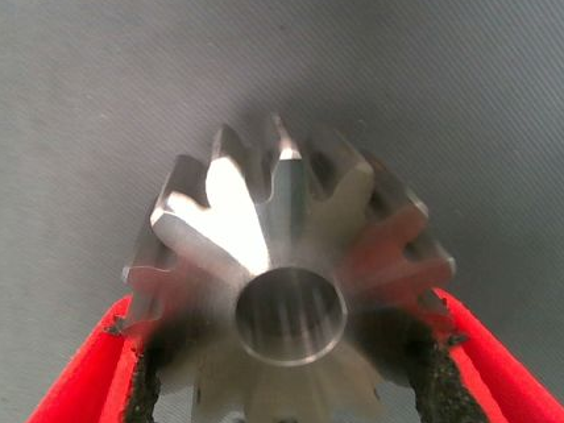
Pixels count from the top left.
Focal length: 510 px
The range from the camera to the point at (315, 339) is eight centimetres.
In this image, the depth of the point at (67, 262) is roughly thirteen centimetres.
The camera's distance to the point at (243, 266) comes out to seven centimetres.
